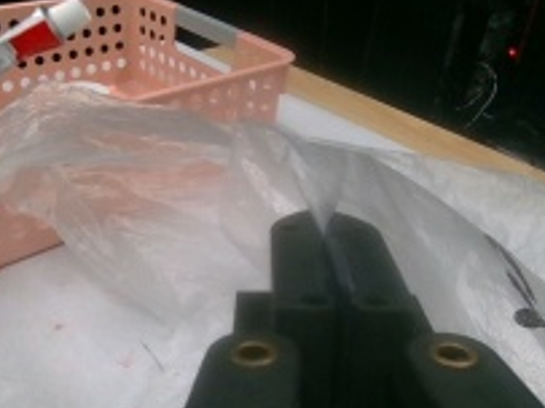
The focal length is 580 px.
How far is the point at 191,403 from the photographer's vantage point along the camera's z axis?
62 mm

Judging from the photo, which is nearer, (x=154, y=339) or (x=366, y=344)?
(x=366, y=344)

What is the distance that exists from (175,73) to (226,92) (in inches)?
5.51

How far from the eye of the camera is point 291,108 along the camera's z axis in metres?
0.536

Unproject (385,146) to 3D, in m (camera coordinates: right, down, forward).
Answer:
(0.096, -0.048, 0.500)

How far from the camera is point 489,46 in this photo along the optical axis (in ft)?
6.121

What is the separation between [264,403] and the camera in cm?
6.2

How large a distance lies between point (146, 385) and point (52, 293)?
8.3cm

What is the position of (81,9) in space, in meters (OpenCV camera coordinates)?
(-0.095, -0.097, 0.297)

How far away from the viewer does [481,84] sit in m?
1.897

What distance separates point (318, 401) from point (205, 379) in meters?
0.021

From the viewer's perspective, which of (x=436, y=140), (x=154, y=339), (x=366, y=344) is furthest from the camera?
(x=436, y=140)

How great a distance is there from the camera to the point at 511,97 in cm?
193.1

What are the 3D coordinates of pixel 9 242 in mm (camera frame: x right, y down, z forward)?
(-142, 21, 313)

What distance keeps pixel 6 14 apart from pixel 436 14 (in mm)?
1311

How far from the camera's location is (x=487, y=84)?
1.889m

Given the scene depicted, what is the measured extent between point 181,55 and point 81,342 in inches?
11.32

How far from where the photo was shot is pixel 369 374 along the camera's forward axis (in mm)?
78

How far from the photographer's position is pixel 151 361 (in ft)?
0.886

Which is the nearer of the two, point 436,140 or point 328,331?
point 328,331

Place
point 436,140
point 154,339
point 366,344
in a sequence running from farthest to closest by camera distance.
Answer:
point 436,140
point 154,339
point 366,344

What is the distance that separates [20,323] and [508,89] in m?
1.917
